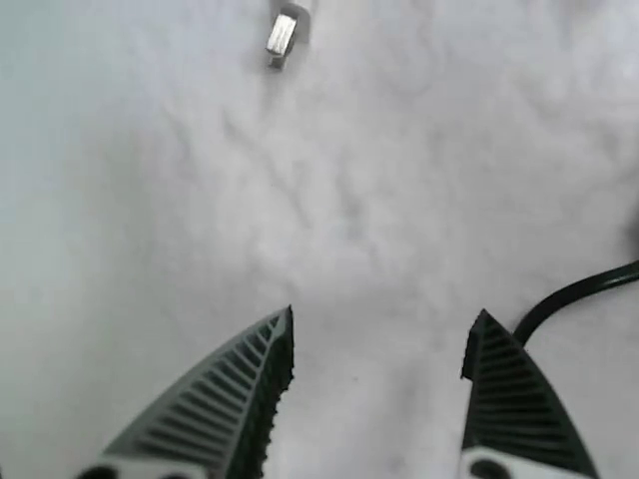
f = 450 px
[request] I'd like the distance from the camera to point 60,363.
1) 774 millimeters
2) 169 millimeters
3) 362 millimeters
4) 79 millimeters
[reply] 2
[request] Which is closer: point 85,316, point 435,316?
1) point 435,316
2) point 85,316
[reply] 1
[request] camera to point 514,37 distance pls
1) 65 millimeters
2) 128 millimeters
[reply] 2
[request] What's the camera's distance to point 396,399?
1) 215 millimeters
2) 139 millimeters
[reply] 2
